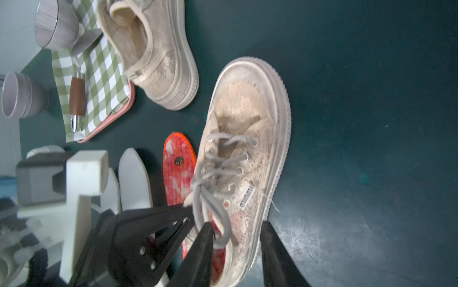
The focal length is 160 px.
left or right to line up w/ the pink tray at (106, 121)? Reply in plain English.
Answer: Confirmed: left.
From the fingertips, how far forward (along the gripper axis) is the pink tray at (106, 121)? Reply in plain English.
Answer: The pink tray at (106, 121): 253 millimeters.
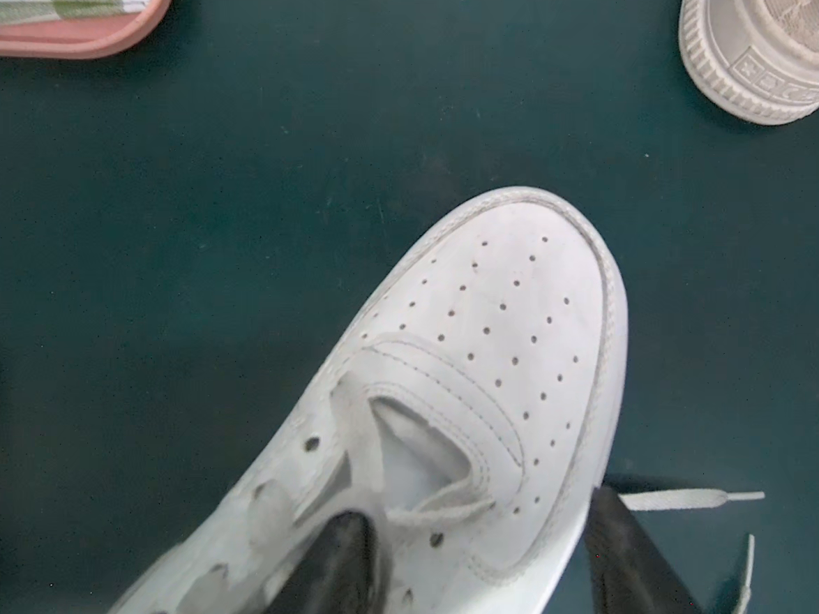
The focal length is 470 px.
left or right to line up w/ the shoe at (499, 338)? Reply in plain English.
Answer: Confirmed: right.
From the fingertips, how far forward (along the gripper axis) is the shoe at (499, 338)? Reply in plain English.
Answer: The shoe at (499, 338): 60 millimeters.
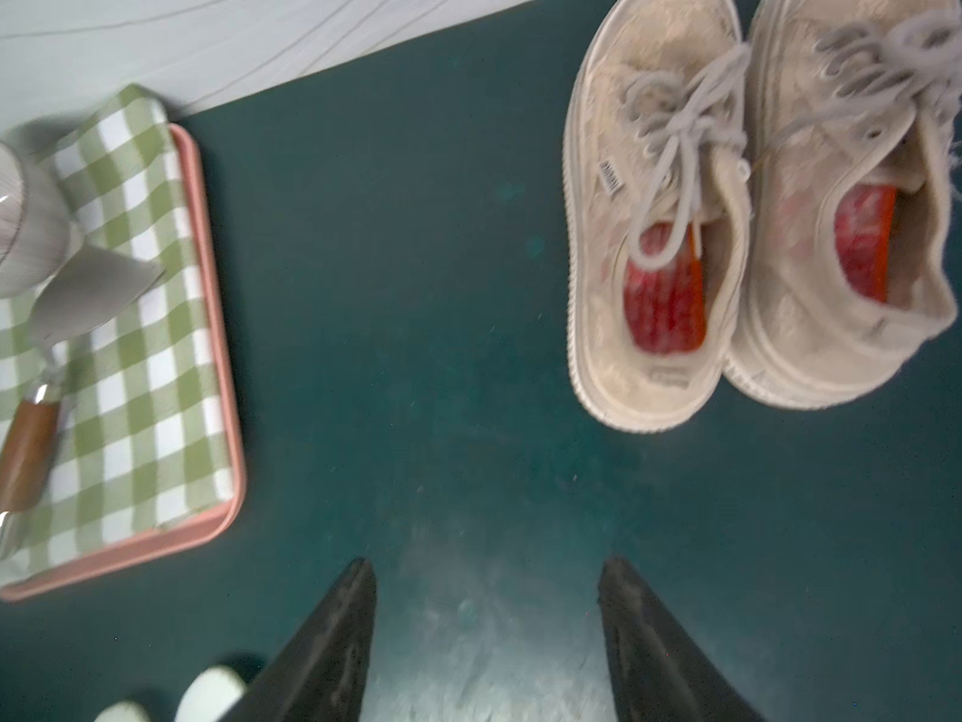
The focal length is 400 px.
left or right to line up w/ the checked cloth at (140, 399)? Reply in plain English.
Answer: Confirmed: left.
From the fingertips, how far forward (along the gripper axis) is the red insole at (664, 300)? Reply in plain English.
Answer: The red insole at (664, 300): 115 millimeters.
